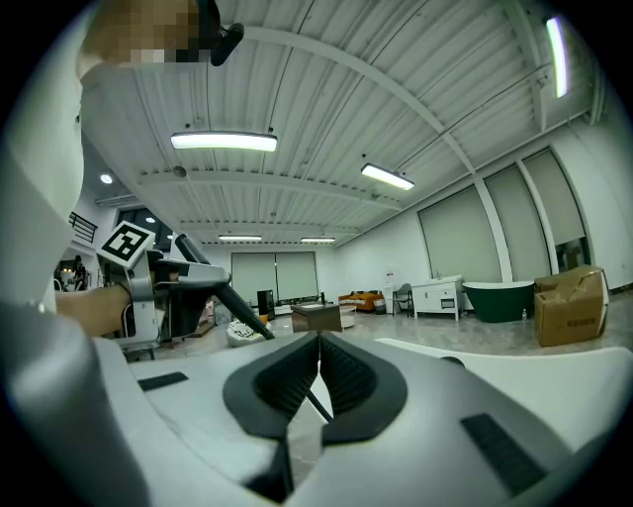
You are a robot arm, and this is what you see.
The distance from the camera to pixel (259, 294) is 15.6 feet.
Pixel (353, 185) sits 9.3 feet from the camera.
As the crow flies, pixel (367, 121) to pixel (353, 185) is 4.6 feet.
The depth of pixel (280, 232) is 15.2 feet.
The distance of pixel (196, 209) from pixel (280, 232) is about 8.0 feet.
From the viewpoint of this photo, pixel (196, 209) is 9.1 feet away.
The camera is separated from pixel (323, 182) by 8.7 feet.
